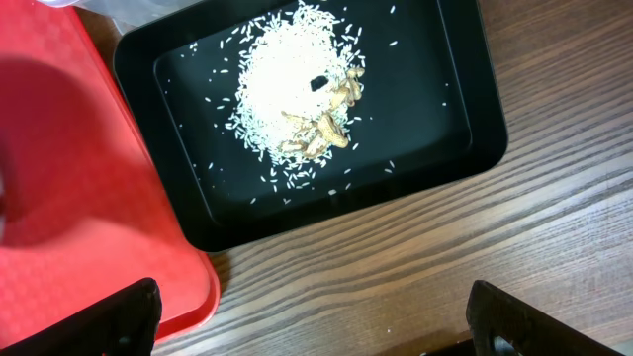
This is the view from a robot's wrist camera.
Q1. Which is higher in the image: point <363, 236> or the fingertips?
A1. Point <363, 236>.

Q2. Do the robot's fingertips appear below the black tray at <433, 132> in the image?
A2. Yes.

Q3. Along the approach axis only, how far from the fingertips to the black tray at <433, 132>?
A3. 196 mm.

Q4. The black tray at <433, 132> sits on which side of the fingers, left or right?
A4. Right.

